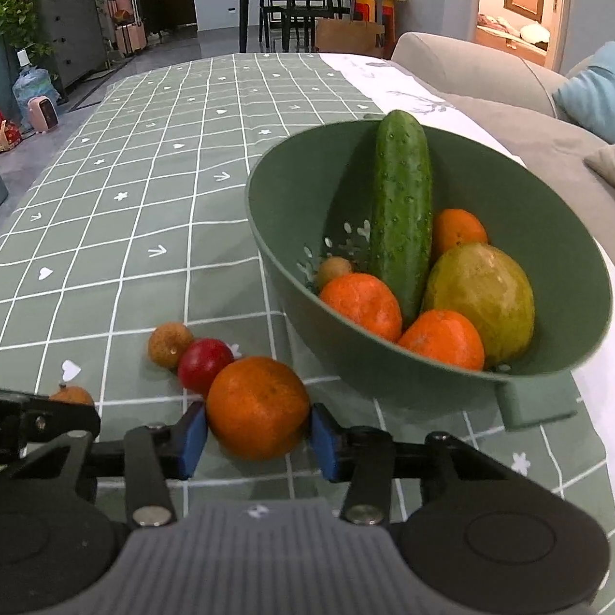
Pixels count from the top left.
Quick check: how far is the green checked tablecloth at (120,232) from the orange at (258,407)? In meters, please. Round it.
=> Straight line: 0.21 metres.
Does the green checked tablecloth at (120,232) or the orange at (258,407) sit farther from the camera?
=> The green checked tablecloth is further.
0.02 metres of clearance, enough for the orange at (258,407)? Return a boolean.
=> False
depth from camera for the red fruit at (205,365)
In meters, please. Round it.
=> Roughly 0.17 metres from the viewpoint.
